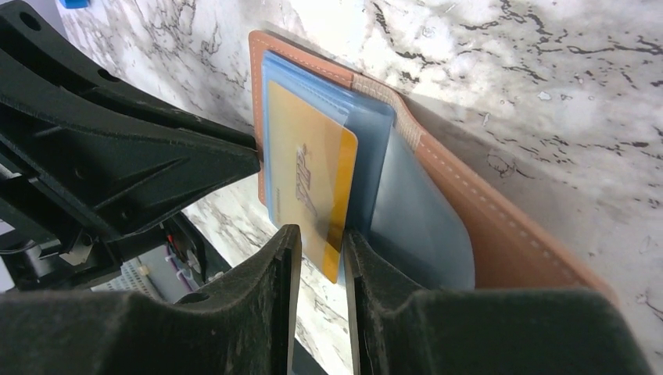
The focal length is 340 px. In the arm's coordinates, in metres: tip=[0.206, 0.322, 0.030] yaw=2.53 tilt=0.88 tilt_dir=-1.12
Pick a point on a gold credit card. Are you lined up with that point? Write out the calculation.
Gold credit card: at (311, 150)
Spot straight below the gripper: (328, 228)
Error right in the picture: about -0.010 m
Error up in the picture: about 0.035 m
Picture right, in the arm's axes = (cos(yaw), sin(yaw)) = (cos(2.53), sin(2.53)) = (-0.819, 0.574)
Picture up, in the arm's axes = (-sin(yaw), cos(yaw)) = (-0.574, -0.819)
Move = error right * picture right + error up * picture up = -0.010 * (-0.819, 0.574) + 0.035 * (-0.574, -0.819) = (-0.012, -0.034) m
New position = tip + move = (0.206, 0.322) + (-0.012, -0.034) = (0.194, 0.288) m
Length of the move = sqrt((-0.012)^2 + (-0.034)^2) = 0.036 m
Lined up (within 0.02 m)? 0.036 >= 0.02, so no
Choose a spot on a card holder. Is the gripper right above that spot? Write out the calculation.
Card holder: at (523, 259)
Spot straight below the gripper: (328, 228)
Error right in the picture: about 0.076 m
Error up in the picture: about 0.023 m, after correcting for the viewing angle (in raw pixels, the point is below the landing spot)
Picture right, in the arm's axes = (cos(yaw), sin(yaw)) = (cos(2.53), sin(2.53)) = (-0.819, 0.574)
Picture up, in the arm's axes = (-sin(yaw), cos(yaw)) = (-0.574, -0.819)
Move = error right * picture right + error up * picture up = 0.076 * (-0.819, 0.574) + 0.023 * (-0.574, -0.819) = (-0.075, 0.025) m
New position = tip + move = (0.206, 0.322) + (-0.075, 0.025) = (0.131, 0.347) m
Length of the move = sqrt((-0.075)^2 + 0.025^2) = 0.079 m
Lined up (within 0.02 m)? 0.079 >= 0.02, so no
